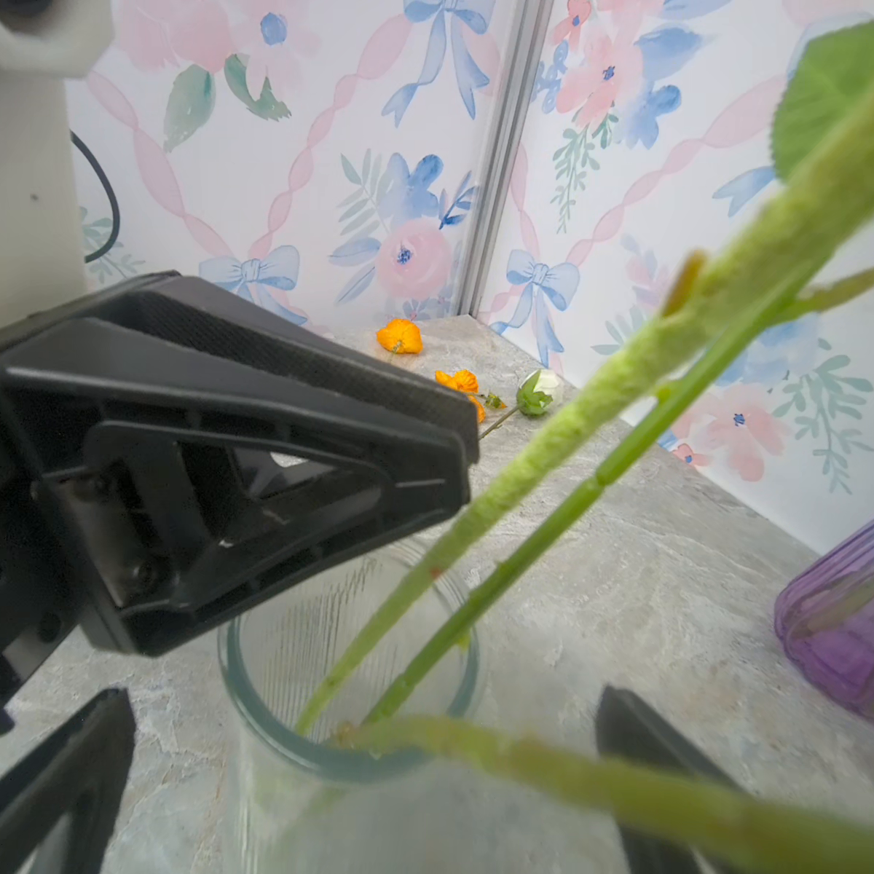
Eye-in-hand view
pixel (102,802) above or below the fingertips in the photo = Below.
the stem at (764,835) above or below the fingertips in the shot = Below.
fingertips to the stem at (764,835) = 2.4 inches.
